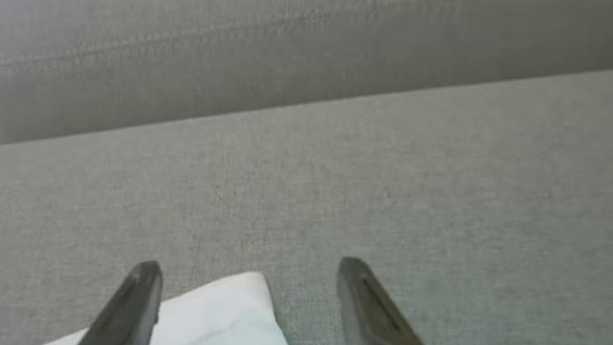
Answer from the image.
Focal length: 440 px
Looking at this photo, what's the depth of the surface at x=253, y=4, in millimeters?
315 millimeters
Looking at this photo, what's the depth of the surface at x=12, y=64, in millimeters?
325 millimeters
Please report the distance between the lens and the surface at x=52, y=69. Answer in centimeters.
32.3 centimeters
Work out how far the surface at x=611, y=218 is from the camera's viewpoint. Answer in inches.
6.9 inches
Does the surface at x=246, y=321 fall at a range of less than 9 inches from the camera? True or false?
true
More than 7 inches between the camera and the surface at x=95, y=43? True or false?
true
